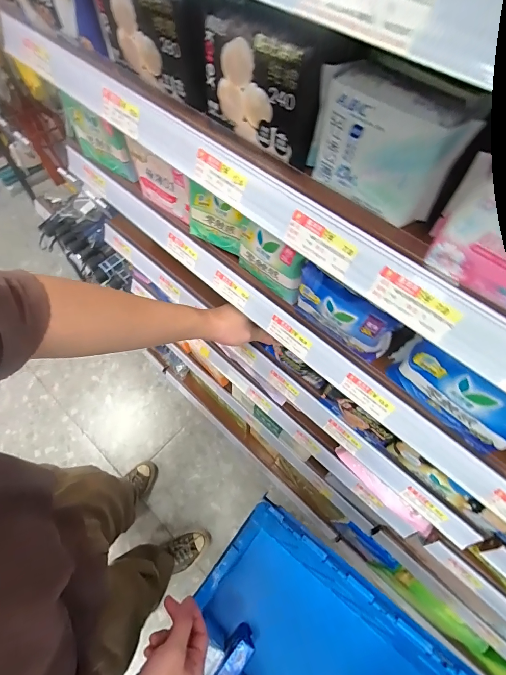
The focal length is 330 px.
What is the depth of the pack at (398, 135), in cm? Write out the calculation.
Endpoints: (322, 100), (448, 173)
Physical size ≈ 10.2 cm
Apparent size = √((448 - 322)² + (173 - 100)²) = 146 px
Distance from the camera = focal length × physical size / apparent size = 330 × 10.2 / 146 = 23.1 cm
